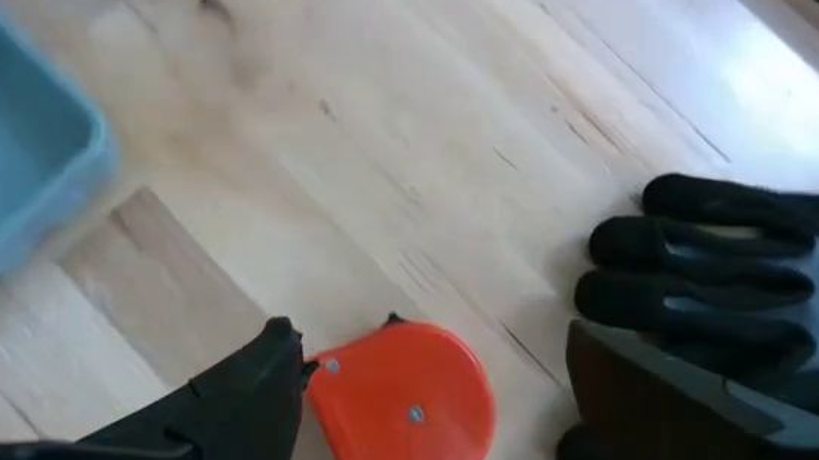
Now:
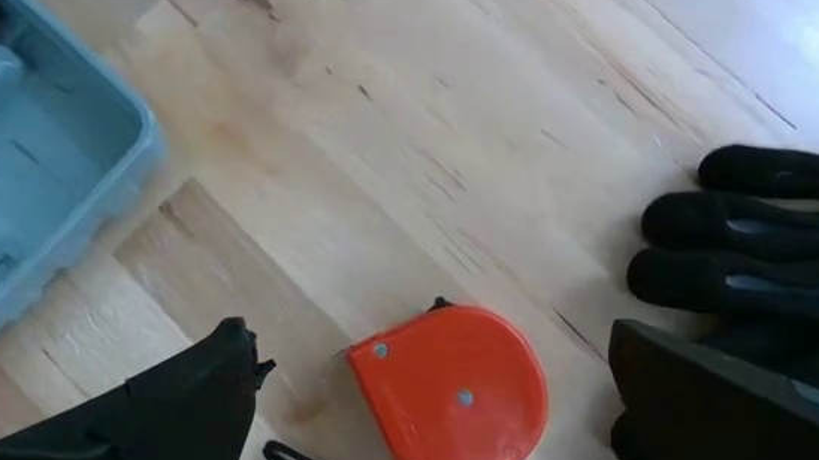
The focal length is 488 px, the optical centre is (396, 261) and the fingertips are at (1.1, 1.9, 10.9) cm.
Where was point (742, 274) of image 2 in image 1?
[678, 295]
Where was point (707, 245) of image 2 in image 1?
[648, 268]
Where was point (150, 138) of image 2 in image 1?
[101, 144]
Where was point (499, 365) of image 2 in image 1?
[450, 381]
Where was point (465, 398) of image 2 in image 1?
[415, 414]
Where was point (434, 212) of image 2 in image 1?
[390, 230]
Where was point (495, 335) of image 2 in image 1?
[446, 351]
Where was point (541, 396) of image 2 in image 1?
[489, 413]
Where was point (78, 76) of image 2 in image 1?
[25, 76]
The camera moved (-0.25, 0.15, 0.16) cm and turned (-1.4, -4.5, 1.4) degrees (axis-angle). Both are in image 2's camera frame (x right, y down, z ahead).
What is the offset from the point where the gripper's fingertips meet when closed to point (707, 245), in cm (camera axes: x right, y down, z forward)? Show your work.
Same point in image 1: (648, 268)
Lens distortion: small
With the camera's turn undone = (648, 268) rotated by (1.4, 4.5, -1.4) degrees = (699, 249)
Shift in x = 699 − 707 = -8 px, too small to triangulate
Depth ≈ 17.0 cm
Right of the camera ≈ 11.0 cm
Down from the camera ≈ -0.6 cm
From the fingertips = (right, down, depth) − fingertips = (11.0, -0.6, 17.0) − (1.1, 1.9, 10.9) = (9.9, -2.5, 6.1) cm
Between the fingers? no
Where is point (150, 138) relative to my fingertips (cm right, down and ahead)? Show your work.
Same point in image 1: (101, 144)
Lens distortion: small
With the camera's turn undone = (101, 144) rotated by (1.4, 4.5, -1.4) degrees = (147, 143)
Shift in y = 143 − 138 = 5 px, too small to triangulate
Depth ≈ 17.3 cm
Right of the camera = (x − centre x) × depth ÷ focal length = (150 − 396) × 17.3 ÷ 488 = -8.7 cm
Down from the camera = (y − centre y) × depth ÷ focal length = (138 − 261) × 17.3 ÷ 488 = -4.4 cm
From the fingertips = (right, down, depth) − fingertips = (-8.7, -4.4, 17.3) − (1.1, 1.9, 10.9) = (-9.8, -6.3, 6.4) cm
Between the fingers? no
